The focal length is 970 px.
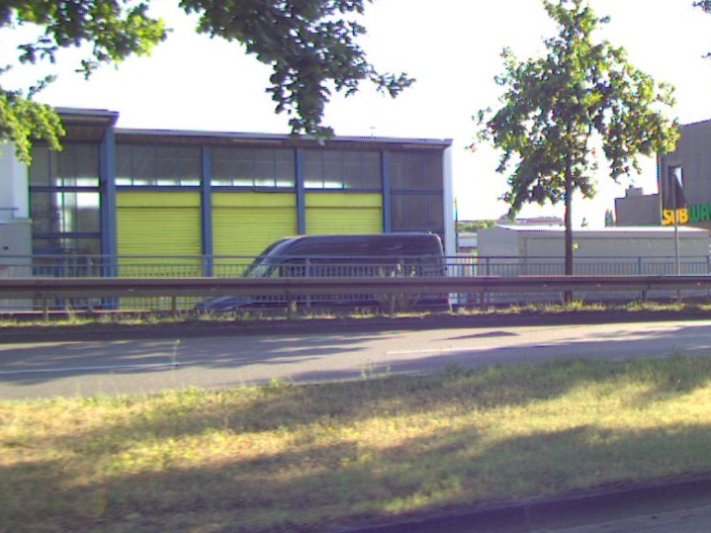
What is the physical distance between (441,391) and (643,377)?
222 cm

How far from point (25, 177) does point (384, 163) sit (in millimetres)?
11488

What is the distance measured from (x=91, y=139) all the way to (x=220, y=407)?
2456 cm

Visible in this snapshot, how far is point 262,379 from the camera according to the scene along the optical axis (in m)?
9.46

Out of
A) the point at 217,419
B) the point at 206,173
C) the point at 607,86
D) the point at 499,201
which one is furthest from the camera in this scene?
the point at 206,173

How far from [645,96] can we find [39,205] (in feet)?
62.1

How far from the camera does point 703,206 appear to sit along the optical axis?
126 ft

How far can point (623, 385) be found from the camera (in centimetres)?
924

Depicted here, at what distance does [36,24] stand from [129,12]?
807mm

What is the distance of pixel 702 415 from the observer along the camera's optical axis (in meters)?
7.39

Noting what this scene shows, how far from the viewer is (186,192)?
105 feet

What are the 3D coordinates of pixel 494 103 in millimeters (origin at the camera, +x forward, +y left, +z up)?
(20979, -3062, 3425)

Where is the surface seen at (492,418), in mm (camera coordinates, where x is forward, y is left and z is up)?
(7660, -1092, -1163)

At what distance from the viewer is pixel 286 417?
311 inches

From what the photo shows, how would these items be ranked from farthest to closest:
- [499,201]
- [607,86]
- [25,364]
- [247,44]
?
[499,201]
[607,86]
[25,364]
[247,44]

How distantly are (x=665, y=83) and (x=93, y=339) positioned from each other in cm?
1268

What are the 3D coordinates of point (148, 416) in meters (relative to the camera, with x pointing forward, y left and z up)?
(7.61, 1.53, -1.09)

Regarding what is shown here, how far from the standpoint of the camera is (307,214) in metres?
33.6

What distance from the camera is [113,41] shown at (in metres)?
7.82

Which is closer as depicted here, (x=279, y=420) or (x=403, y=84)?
(x=403, y=84)

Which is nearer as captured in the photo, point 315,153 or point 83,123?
point 83,123

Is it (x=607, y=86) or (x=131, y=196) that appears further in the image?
(x=131, y=196)

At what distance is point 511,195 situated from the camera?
21.1 meters
